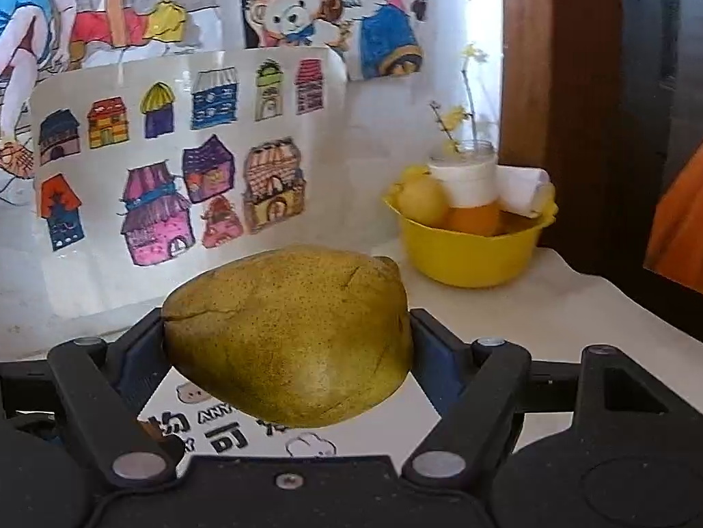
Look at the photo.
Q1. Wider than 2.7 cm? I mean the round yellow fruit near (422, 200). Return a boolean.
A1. true

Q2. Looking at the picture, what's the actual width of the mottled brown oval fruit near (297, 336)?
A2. A gripper closing on the mottled brown oval fruit near (297, 336) needs an opening of about 6.0 cm.

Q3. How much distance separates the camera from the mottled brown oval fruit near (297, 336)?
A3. The camera is separated from the mottled brown oval fruit near (297, 336) by 11.0 cm.

